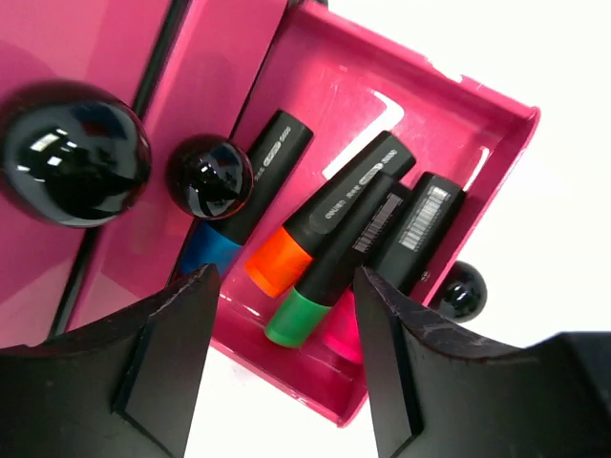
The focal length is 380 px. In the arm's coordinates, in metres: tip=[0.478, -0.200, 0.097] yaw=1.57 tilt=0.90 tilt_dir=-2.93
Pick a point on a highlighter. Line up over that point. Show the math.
Highlighter: at (279, 262)
Where the gripper would land: (310, 264)
Error right in the image ≈ -0.018 m
Error up in the image ≈ 0.001 m
Image right, in the arm's axes = (cos(yaw), sin(yaw)) = (cos(1.57), sin(1.57)) = (0.001, 1.000)
Image up, in the arm's axes = (-sin(yaw), cos(yaw)) = (-1.000, 0.001)
Move = error right × image right + error up × image up = -0.018 × (0.001, 1.000) + 0.001 × (-1.000, 0.001) = (-0.001, -0.018) m
Target = tip + move = (0.478, -0.200) + (-0.001, -0.018) = (0.477, -0.218) m
Distance to move = √((-0.001)² + (-0.018)²) = 0.018 m
Lined up before the move (within 0.02 m)? 0.018 < 0.02, so yes
